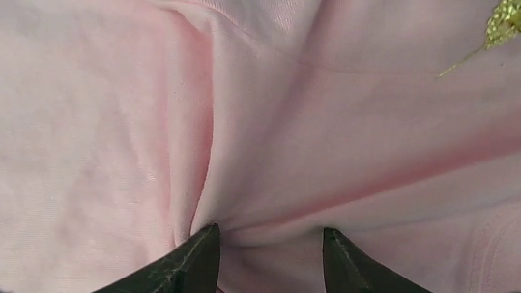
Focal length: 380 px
Relative to my fingers, the gold brooch is on my right.
Seen from the wrist camera, the cloth seen at (152, 101) is offset from the fingertips by 4.6 centimetres to the left.
The forward distance from the fingertips along the gripper's axis to the cloth seen at (152, 101) is 4.0 centimetres.
The distance from the camera to the gold brooch comes out to 9.6 centimetres.
